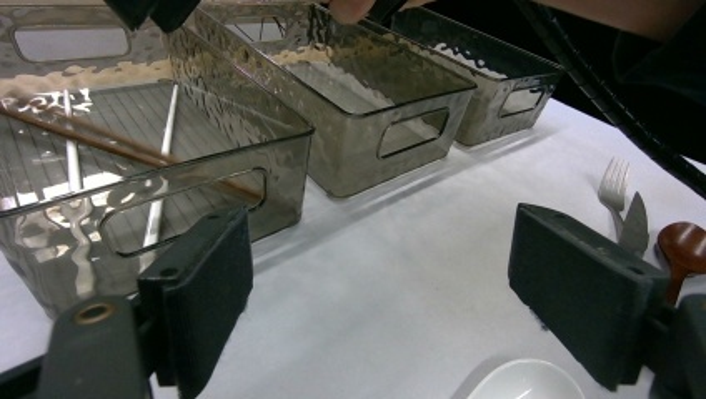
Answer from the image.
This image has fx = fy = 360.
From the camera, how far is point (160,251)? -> 18.9 cm.
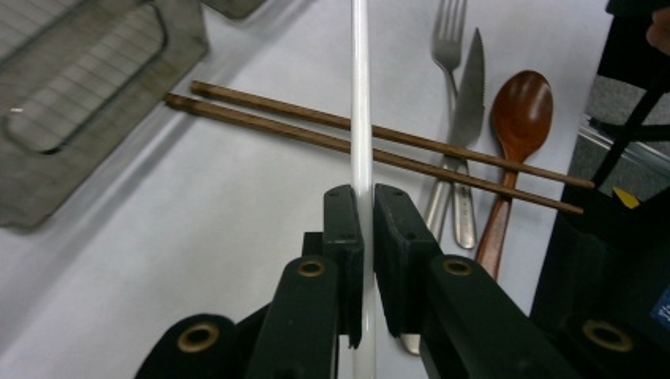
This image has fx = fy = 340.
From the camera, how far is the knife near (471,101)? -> 23.5 cm.
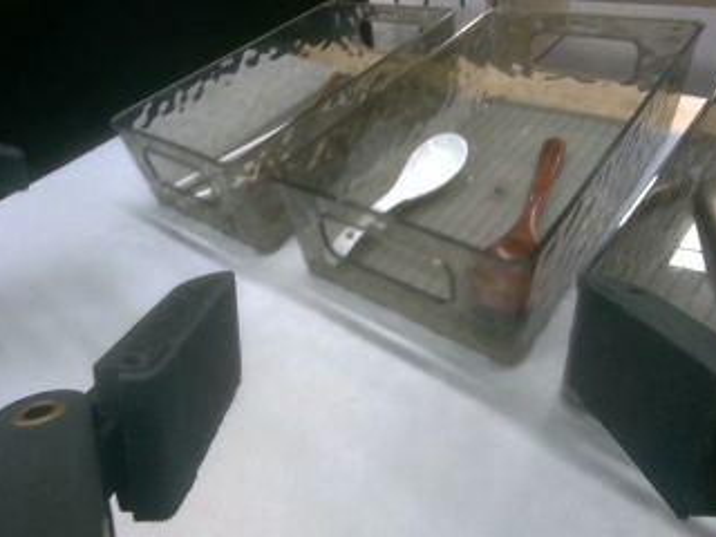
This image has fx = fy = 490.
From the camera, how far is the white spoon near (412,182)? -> 34.8 cm.
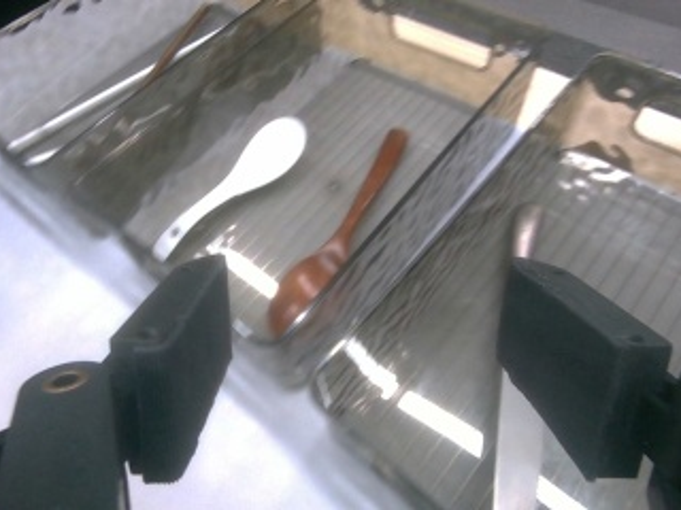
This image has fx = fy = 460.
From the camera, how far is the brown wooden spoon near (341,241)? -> 29.0 cm.
